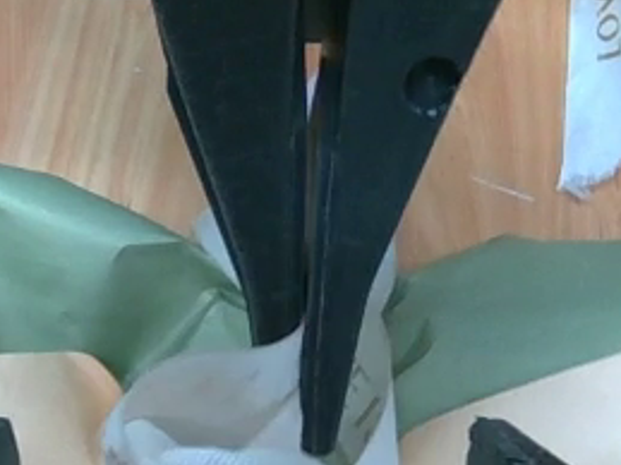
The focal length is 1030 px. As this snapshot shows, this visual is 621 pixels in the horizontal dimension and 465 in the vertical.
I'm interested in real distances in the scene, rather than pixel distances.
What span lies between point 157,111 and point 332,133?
189mm

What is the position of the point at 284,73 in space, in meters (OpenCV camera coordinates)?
(-0.004, -0.021, 0.140)

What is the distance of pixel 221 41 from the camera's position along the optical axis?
0.446ft

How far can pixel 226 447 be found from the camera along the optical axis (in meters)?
0.178

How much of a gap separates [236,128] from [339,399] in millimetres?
57

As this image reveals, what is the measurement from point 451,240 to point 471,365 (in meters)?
0.126

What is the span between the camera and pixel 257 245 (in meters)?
0.161

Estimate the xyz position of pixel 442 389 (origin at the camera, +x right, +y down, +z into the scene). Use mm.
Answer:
(28, 33, 218)

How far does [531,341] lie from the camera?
22.0cm

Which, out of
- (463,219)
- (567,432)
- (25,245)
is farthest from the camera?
(463,219)

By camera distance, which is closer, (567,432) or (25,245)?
(567,432)

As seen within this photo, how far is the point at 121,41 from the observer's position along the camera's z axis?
34.0cm

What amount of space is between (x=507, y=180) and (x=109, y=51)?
140 mm

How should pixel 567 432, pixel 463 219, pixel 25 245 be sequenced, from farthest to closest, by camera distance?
pixel 463 219 > pixel 25 245 > pixel 567 432

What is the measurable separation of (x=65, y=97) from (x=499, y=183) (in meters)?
0.147

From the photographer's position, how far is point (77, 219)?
0.225 metres

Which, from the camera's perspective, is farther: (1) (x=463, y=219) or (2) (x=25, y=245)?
(1) (x=463, y=219)

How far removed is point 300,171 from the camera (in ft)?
0.523

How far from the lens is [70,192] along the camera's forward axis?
0.230 metres

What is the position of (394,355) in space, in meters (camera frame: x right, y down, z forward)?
(0.018, 0.028, 0.229)

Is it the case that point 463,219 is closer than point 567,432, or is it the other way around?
point 567,432

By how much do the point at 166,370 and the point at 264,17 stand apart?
71mm

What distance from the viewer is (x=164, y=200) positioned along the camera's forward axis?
0.322m
